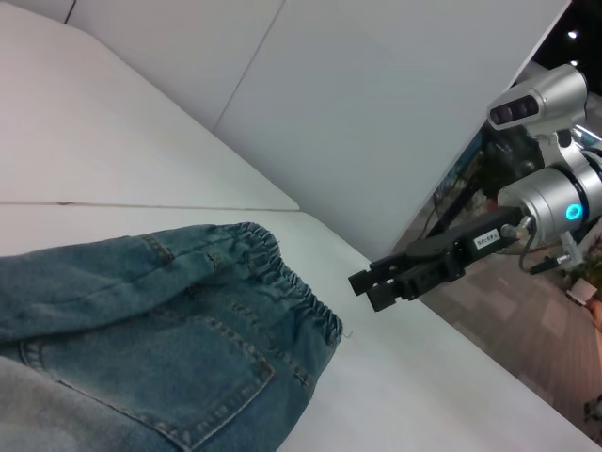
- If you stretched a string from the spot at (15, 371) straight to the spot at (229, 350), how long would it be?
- about 137 mm
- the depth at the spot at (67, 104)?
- about 708 mm
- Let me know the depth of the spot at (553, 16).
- about 782 mm
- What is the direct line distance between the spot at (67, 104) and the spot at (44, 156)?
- about 185 mm
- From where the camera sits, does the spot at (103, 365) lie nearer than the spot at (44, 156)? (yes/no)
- yes
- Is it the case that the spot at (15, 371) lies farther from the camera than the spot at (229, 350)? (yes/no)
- no
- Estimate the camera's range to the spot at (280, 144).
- about 949 mm
